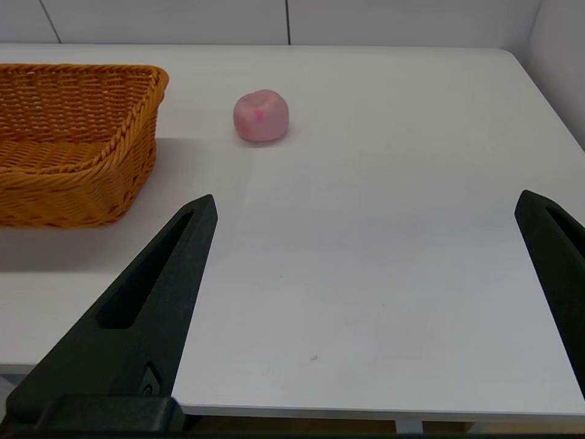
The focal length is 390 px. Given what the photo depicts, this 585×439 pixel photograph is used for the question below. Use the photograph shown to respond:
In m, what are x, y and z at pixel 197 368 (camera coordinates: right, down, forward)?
(-0.062, 0.099, 0.267)

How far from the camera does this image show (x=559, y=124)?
1.499 feet

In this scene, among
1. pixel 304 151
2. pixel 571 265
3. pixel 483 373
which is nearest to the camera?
pixel 571 265

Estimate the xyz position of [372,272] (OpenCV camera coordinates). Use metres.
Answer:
(0.065, 0.043, 0.314)

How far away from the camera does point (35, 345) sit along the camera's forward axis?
29.2 cm

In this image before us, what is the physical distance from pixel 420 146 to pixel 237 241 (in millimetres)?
237

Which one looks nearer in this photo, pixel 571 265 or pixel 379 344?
pixel 571 265

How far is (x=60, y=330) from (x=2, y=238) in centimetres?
13.5

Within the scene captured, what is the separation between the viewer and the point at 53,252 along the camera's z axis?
1.176 ft

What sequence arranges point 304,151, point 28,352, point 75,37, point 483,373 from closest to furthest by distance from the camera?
point 483,373 < point 28,352 < point 304,151 < point 75,37

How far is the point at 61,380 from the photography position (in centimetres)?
6.9

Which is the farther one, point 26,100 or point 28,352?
point 26,100

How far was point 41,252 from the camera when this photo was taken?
0.359 metres

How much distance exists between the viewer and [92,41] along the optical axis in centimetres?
72.0

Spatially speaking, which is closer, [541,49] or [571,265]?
[571,265]

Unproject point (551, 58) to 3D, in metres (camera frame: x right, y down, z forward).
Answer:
(0.395, -0.246, 0.562)

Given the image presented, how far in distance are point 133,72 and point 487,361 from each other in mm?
431

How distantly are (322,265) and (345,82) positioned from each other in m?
0.347

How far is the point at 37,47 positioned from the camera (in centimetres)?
72.2

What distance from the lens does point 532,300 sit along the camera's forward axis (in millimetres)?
281

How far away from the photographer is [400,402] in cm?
23.8

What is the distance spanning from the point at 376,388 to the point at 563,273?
7.12 inches

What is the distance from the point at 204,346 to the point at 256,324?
0.126 feet
